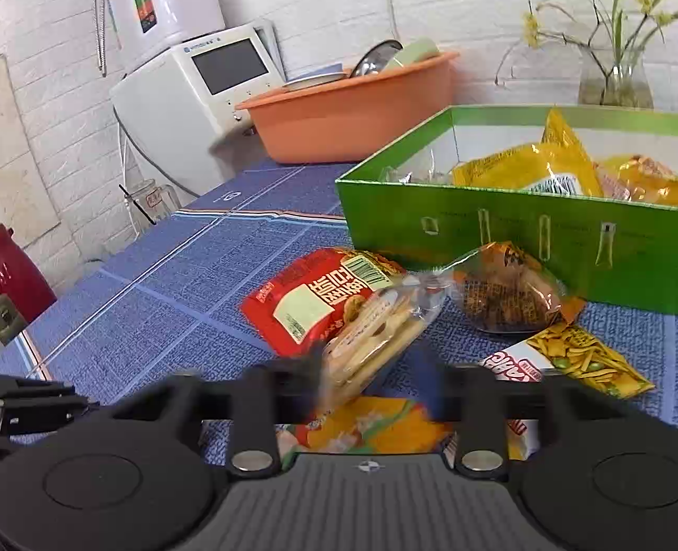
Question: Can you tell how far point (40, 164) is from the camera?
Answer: Around 31.4 in

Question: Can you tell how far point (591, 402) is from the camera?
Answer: Around 2.7 in

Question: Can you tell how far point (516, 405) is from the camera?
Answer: Around 3.1 in

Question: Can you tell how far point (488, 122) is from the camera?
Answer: Around 14.5 in

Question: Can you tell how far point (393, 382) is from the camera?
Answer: Around 7.9 in

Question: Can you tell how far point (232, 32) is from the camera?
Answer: Around 27.4 in

